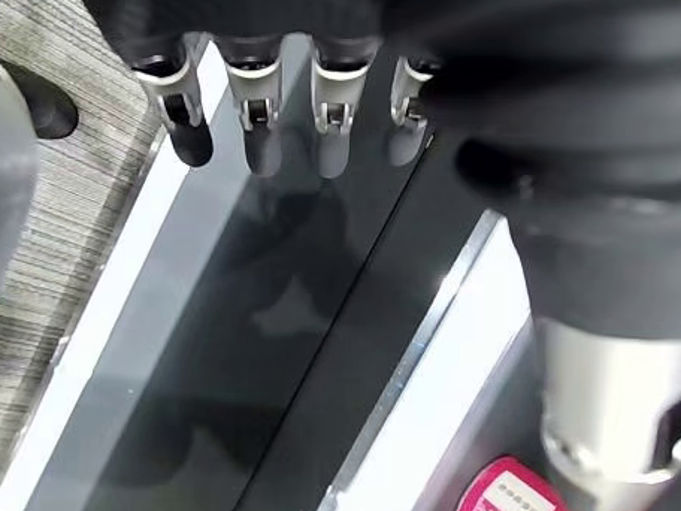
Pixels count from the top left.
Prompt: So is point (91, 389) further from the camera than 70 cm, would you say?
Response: No

